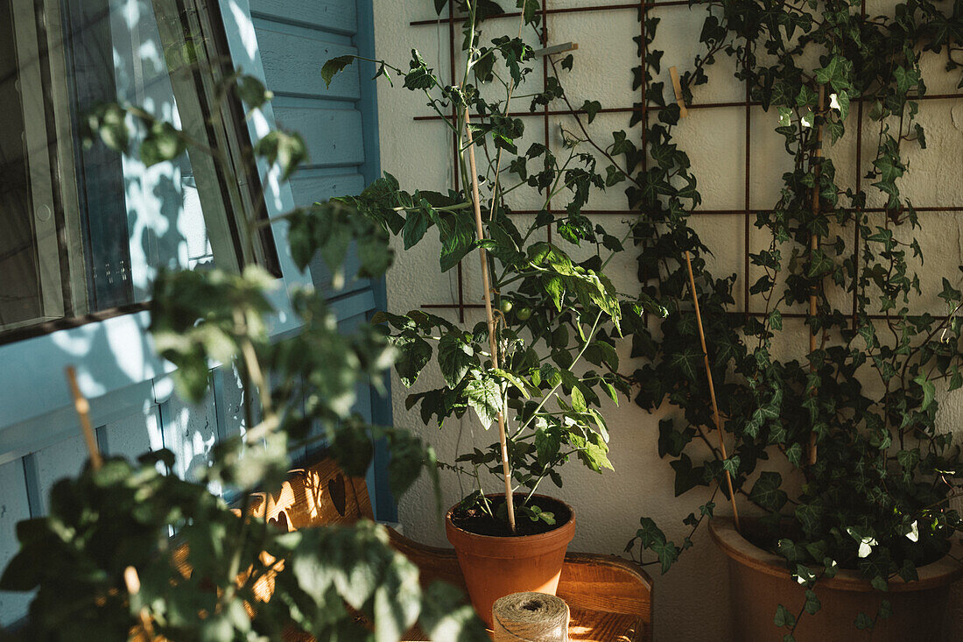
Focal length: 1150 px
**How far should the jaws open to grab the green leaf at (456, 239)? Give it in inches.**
2.1

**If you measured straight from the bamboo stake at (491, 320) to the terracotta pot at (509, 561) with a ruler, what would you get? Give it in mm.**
351

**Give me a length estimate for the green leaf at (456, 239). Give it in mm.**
87

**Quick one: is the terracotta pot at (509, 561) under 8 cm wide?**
nope

